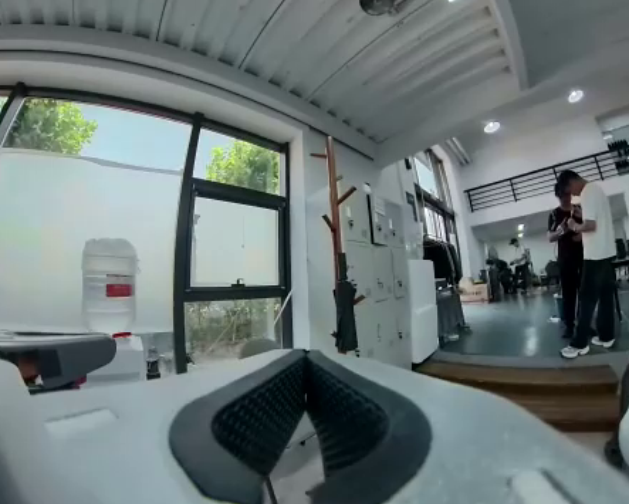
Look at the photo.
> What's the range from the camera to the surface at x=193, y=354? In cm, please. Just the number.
139.0
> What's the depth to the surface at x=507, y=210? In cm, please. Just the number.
465.3
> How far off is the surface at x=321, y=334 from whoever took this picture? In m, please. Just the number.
1.557
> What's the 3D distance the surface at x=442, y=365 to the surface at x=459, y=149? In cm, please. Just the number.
612.6
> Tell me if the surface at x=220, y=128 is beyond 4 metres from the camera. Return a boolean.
False
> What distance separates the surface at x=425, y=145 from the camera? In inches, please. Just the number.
86.1
